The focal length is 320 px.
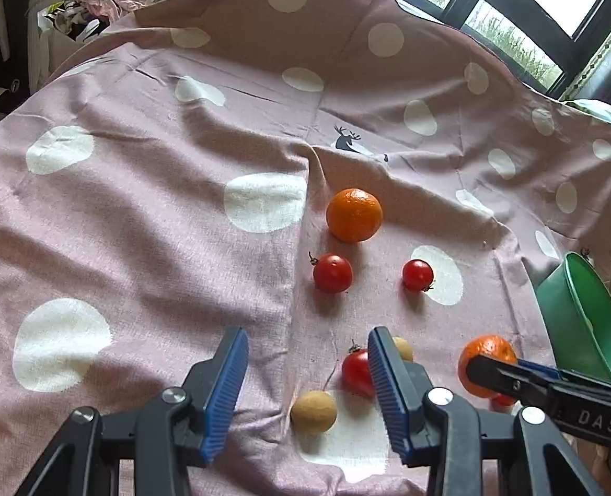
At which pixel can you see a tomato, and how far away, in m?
[356, 372], 0.186 m

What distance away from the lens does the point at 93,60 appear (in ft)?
0.99

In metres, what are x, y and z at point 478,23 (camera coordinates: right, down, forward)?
(0.709, -0.941, 0.946)

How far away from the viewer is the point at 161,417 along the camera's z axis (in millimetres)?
65

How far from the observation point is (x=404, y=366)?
0.293ft

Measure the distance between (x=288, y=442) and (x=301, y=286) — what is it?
0.368ft

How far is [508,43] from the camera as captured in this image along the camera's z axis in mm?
991

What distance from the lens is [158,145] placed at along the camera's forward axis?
0.25 meters

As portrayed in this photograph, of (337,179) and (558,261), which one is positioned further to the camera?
(558,261)

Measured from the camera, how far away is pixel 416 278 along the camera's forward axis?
0.855 ft

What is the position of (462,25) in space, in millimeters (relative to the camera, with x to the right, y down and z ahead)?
(636, -922, 965)

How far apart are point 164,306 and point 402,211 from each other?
0.25 meters

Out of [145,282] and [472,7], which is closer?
[145,282]

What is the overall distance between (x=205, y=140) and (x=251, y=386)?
22.4 cm

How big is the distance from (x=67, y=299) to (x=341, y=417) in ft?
0.62

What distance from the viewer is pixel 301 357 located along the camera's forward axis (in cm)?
20.0

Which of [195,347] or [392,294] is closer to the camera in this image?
[195,347]

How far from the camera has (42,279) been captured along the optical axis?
0.15m
